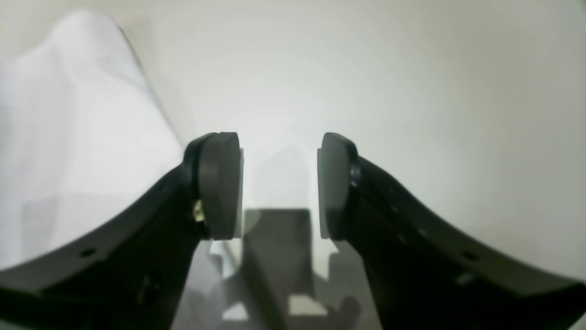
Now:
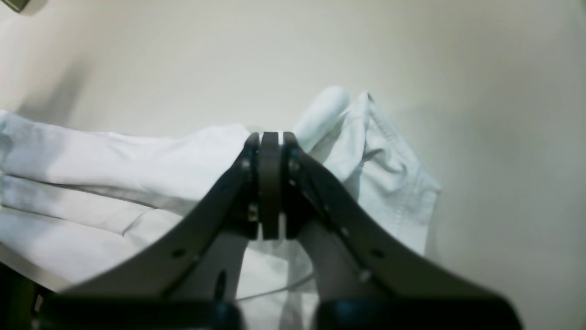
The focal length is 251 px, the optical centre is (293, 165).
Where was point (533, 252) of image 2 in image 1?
out of view
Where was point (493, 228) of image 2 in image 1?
out of view
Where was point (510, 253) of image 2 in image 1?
out of view
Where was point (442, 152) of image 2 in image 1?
out of view
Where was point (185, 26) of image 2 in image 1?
out of view
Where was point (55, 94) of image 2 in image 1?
out of view
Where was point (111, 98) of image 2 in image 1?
out of view
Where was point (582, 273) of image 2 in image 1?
out of view
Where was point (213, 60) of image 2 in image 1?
out of view
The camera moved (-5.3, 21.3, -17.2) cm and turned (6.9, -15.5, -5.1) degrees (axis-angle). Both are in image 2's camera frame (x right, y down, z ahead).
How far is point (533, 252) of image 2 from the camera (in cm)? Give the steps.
In image 1: out of view, so can't triangulate
Depth by eye ~ 20.6 cm
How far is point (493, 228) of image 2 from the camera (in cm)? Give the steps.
In image 1: out of view, so can't triangulate
Depth by eye ~ 21.6 cm
